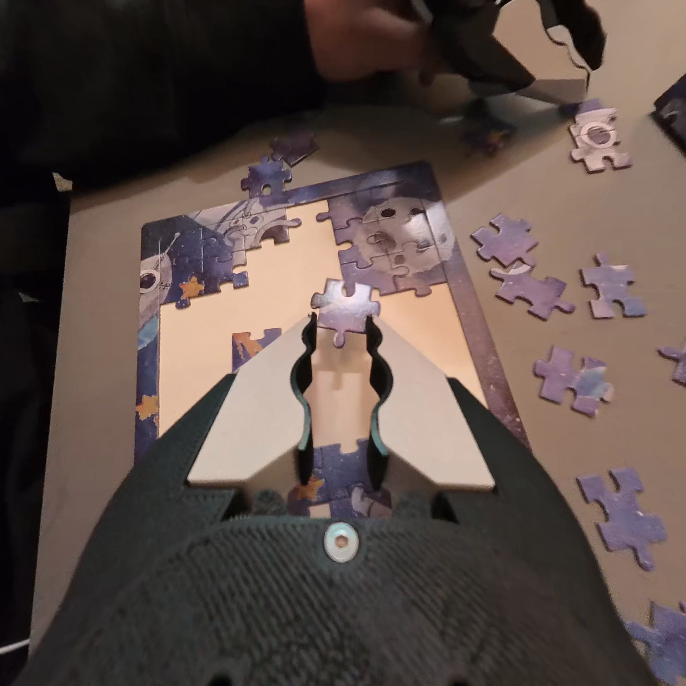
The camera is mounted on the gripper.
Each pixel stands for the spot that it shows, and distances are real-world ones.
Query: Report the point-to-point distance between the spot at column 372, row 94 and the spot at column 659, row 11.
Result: Around 23.2cm.
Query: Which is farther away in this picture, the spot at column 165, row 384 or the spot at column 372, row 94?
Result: The spot at column 372, row 94 sits farther back.
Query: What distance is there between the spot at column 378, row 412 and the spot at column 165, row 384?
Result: approx 15.7cm
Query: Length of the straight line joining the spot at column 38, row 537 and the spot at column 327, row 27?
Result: Somewhere around 35.0cm.
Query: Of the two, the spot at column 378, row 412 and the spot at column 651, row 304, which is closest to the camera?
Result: The spot at column 378, row 412, I think.
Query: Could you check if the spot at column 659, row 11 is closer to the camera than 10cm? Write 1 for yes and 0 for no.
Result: 0
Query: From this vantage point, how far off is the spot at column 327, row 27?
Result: Somewhere near 17.7cm.
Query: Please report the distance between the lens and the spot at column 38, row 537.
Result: Somewhere near 16.8cm.
